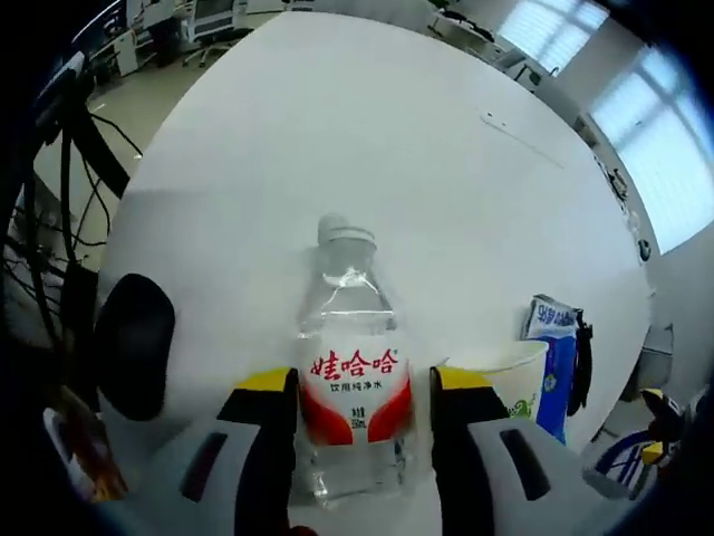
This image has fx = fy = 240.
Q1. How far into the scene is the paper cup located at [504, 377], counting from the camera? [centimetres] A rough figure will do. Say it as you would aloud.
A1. Ten centimetres

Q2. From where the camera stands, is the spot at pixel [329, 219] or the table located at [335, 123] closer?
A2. The spot at pixel [329, 219]

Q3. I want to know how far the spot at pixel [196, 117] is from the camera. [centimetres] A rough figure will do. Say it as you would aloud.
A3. Seventeen centimetres

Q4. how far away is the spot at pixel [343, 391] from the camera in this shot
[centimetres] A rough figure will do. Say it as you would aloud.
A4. Eight centimetres

